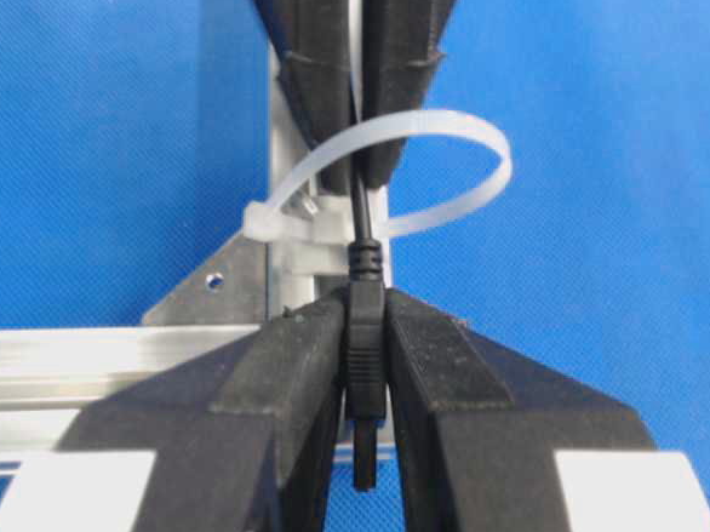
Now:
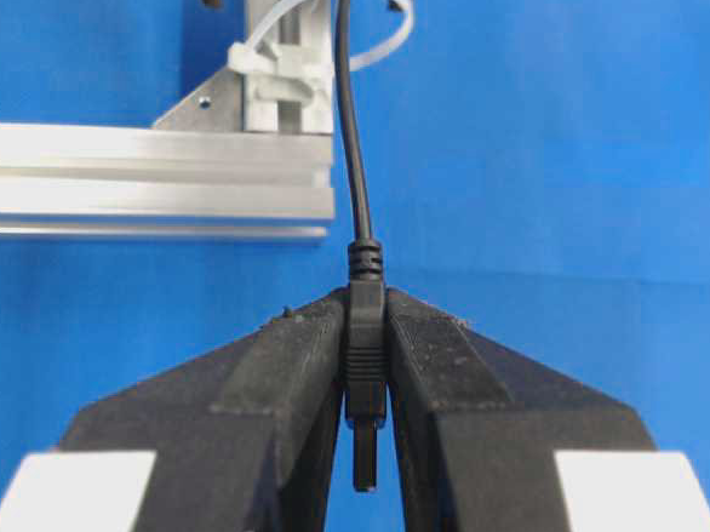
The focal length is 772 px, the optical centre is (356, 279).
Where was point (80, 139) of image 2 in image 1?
[39, 348]
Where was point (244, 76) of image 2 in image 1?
[267, 246]
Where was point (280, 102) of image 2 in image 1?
[318, 276]
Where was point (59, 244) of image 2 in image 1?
hidden
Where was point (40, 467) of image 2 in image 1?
on the gripper
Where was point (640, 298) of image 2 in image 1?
out of view
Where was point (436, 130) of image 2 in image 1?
[535, 289]
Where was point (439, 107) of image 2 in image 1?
[536, 257]
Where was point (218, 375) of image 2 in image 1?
on the gripper
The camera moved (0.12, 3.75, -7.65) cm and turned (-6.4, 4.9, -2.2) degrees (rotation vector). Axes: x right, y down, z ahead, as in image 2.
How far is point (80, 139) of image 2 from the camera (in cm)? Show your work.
Same point in image 1: (39, 348)
Lens distortion: small
Without the rotation = (39, 348) rotated by (6.4, -4.9, 2.2) degrees = (-41, 249)
Parallax in x = -41 − 80 = -121 px
Pixels from centre = -41 − 356 = -397 px
Depth = (focal length × move right − pixels from centre × move ahead) / parallax = (772 × 0.12 − (-397) × (-7.65)) / (-121) = (92.64 − 3037.05) / (-121) = -2944.41 / (-121) = 24.3 cm
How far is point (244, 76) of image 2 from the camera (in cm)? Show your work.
Same point in image 1: (267, 246)
Lens distortion: small
Without the rotation = (267, 246) rotated by (6.4, -4.9, 2.2) degrees = (201, 153)
Parallax in y = 153 − 76 = 77 px
Pixels from centre = 153 − 279 = -126 px
Depth = (focal length × move down − pixels from centre × move ahead) / parallax = (772 × 3.75 − (-126) × (-7.65)) / 77 = (2895 − 963.9) / 77 = 1931.1 / 77 = 25.1 cm
